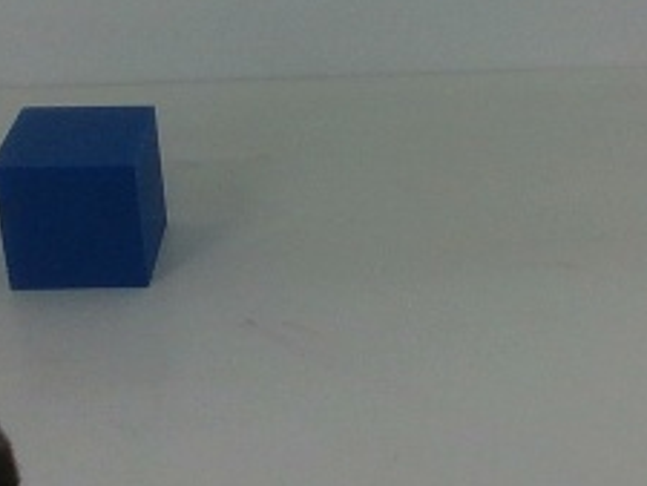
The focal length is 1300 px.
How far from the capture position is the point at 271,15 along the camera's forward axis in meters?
0.639

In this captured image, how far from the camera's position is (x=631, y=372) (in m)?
0.419

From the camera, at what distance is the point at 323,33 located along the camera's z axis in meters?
0.644

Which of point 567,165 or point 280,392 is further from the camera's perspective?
point 567,165

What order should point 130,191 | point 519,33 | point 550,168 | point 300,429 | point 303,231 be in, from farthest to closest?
point 519,33, point 550,168, point 303,231, point 130,191, point 300,429

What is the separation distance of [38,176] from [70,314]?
0.167ft

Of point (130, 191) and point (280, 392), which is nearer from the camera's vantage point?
point (280, 392)

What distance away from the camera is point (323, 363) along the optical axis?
0.430m

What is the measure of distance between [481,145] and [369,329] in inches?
6.24

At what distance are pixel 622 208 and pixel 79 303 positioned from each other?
21.6 cm

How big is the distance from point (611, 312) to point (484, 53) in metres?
0.232

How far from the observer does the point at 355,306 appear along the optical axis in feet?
1.513

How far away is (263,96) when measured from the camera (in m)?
0.638

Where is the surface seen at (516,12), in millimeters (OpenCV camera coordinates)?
(96, -114, 638)

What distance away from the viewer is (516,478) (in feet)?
1.230

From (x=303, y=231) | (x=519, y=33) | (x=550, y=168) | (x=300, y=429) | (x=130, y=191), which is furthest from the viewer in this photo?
(x=519, y=33)

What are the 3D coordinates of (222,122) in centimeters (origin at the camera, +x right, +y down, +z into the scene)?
(-4.8, -5.7, 61.1)

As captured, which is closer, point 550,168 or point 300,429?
point 300,429

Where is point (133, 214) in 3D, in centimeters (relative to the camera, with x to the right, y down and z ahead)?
(-6.7, -1.0, 46.2)

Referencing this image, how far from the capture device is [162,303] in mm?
469

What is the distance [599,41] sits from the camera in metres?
0.647

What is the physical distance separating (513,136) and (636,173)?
63 mm
